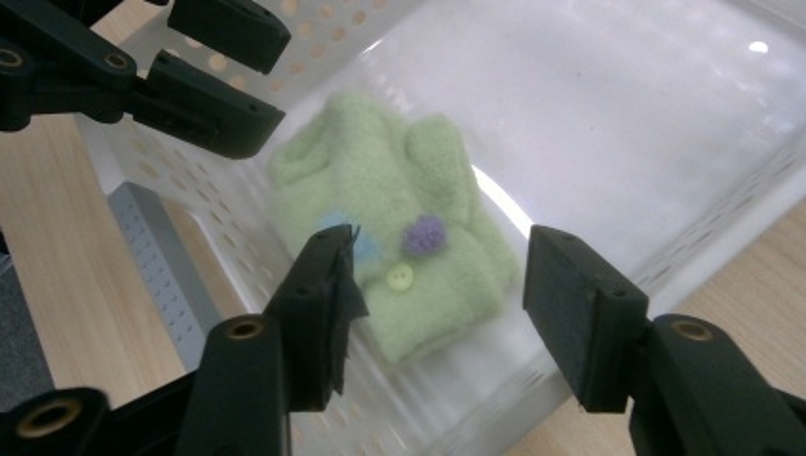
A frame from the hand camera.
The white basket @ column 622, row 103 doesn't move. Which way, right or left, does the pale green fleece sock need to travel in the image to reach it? right
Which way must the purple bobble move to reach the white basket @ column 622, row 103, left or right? right
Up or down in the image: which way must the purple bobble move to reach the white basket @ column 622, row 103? up
